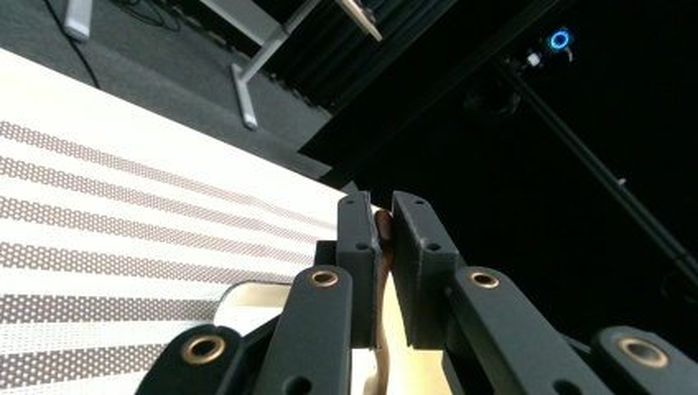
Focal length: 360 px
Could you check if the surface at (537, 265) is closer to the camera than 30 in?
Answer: no
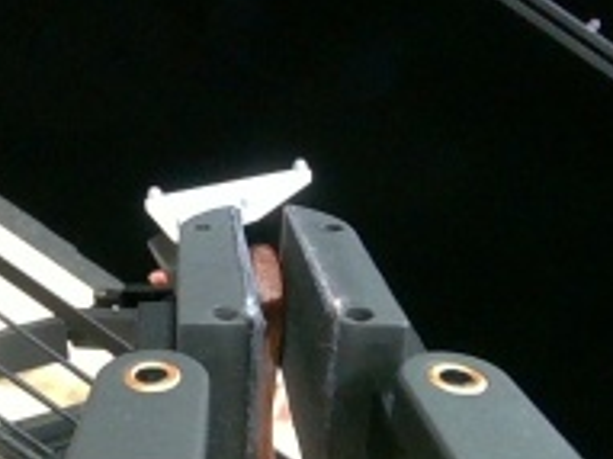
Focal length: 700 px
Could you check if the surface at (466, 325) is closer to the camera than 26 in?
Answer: no
